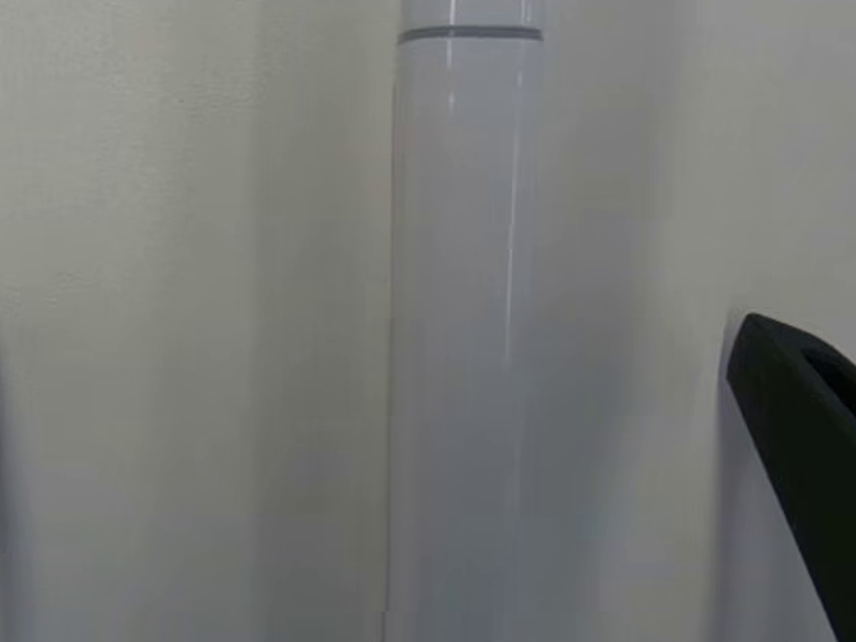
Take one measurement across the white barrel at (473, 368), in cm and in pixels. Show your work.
Actual size: about 1.7 cm
Opposite edges: (390, 364), (521, 371)
Size in the image = sqrt((521 - 390)^2 + (371 - 364)^2) = 131 px
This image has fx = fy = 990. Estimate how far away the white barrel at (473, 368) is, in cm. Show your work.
Depth = focal length * actual size / size in the image = 990 * 1.7 / 131 = 12.8 cm
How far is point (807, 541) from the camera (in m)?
0.11
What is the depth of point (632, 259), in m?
0.13
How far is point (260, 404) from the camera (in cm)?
13.4
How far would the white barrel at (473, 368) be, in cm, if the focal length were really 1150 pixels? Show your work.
Depth = focal length * actual size / size in the image = 1150 * 1.7 / 131 = 14.9 cm
